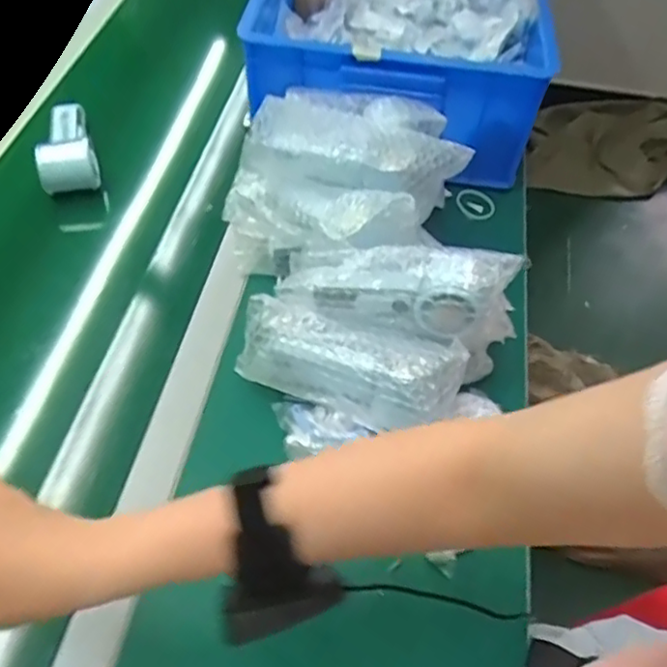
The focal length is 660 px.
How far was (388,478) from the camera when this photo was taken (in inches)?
12.92

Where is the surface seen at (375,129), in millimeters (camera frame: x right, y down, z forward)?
(42, -203, 660)

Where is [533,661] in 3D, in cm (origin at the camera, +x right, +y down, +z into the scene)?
(13.4, 22.1, 44.7)

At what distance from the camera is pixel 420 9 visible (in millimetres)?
842

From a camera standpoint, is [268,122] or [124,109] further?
[124,109]

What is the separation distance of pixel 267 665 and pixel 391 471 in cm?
23.8

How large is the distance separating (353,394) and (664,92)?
2199 mm

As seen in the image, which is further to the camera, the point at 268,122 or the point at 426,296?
the point at 268,122

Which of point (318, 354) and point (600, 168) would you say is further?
point (600, 168)

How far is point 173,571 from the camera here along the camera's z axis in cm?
34.4

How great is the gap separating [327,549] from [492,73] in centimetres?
54.1

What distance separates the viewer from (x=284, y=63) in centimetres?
70.2

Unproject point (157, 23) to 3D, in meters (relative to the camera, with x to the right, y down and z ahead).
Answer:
(-0.349, -0.612, 1.312)

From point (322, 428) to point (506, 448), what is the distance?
0.28 metres

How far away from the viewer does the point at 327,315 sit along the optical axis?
0.58m

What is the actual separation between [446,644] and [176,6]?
124.8cm

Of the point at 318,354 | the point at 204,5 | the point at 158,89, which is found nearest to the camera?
the point at 318,354

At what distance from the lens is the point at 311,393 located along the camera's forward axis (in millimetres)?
581

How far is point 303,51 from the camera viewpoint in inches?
27.38

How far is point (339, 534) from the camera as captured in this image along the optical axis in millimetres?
342

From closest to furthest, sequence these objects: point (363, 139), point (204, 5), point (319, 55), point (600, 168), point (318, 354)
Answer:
point (318, 354)
point (363, 139)
point (319, 55)
point (204, 5)
point (600, 168)

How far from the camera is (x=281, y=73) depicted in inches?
27.78

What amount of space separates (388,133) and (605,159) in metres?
1.66
